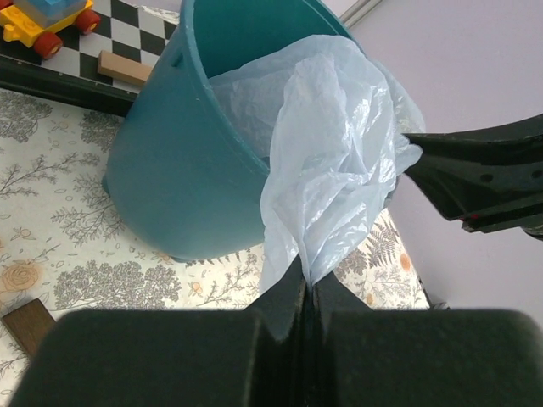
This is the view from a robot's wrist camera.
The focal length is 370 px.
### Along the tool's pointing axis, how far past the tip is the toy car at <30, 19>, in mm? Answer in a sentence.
For the fingertips to be even with the toy car at <30, 19>, the arm must advance 304 millimetres.

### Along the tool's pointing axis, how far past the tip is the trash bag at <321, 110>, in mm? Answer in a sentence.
For the fingertips to be even with the trash bag at <321, 110>, the arm must advance 52 millimetres.

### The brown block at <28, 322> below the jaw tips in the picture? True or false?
True.

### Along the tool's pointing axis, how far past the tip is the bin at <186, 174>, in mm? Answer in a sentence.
For the fingertips to be even with the bin at <186, 174>, the arm must advance 126 millimetres.

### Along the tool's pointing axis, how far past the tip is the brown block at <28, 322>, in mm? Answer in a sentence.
For the fingertips to be even with the brown block at <28, 322>, the arm must advance 50 millimetres.

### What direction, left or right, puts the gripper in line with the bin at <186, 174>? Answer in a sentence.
To bring the tool in line with the bin at <186, 174>, nudge it left.

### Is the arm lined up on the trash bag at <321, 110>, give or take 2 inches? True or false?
true

